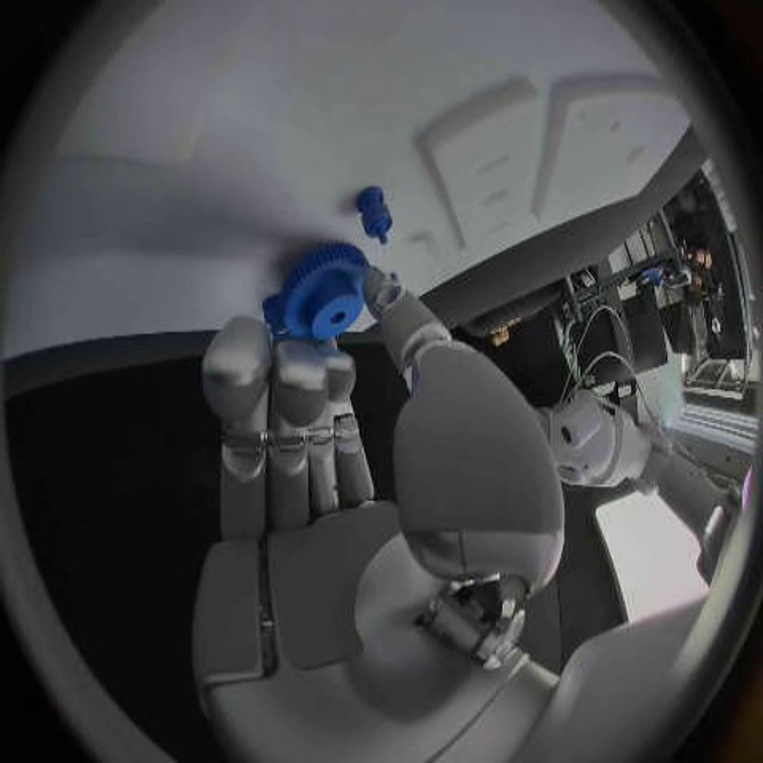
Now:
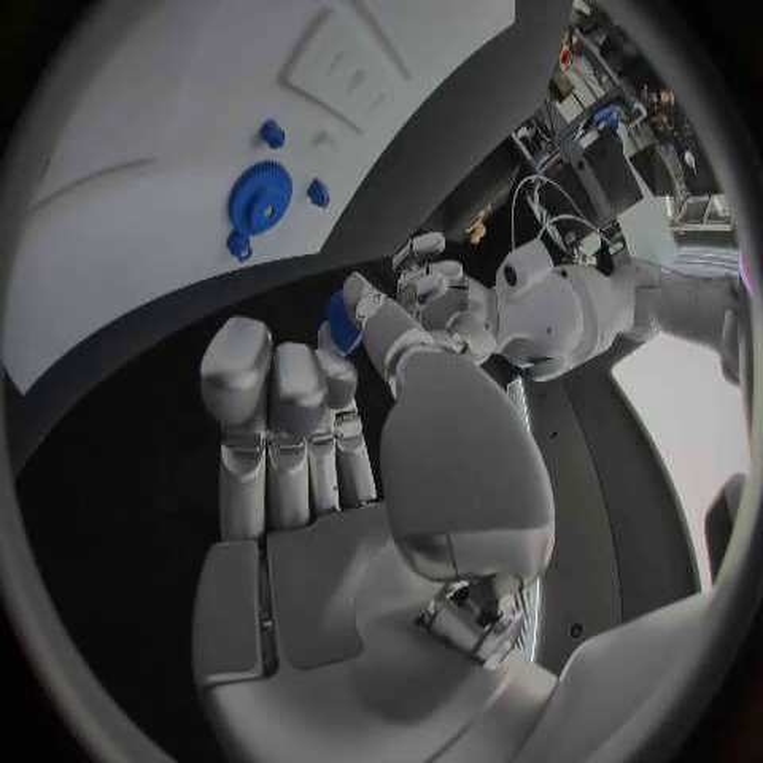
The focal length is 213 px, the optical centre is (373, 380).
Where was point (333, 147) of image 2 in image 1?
[428, 249]
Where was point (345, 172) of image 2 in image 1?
[425, 276]
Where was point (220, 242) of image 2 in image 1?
[255, 302]
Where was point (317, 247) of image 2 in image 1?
[361, 328]
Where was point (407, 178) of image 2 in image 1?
[471, 292]
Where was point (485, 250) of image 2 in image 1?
[503, 353]
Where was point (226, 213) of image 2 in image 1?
[273, 275]
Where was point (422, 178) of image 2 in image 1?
[482, 294]
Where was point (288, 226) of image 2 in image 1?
hidden
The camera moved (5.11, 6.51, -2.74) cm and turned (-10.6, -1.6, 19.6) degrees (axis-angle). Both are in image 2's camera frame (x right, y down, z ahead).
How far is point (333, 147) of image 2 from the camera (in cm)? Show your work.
Match in image 1: (428, 249)
Lens distortion: too large to triangulate
Estimated depth ≈ 15.5 cm
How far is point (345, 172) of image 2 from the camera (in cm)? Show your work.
Match in image 1: (425, 276)
Lens distortion: too large to triangulate
Estimated depth ≈ 19.8 cm
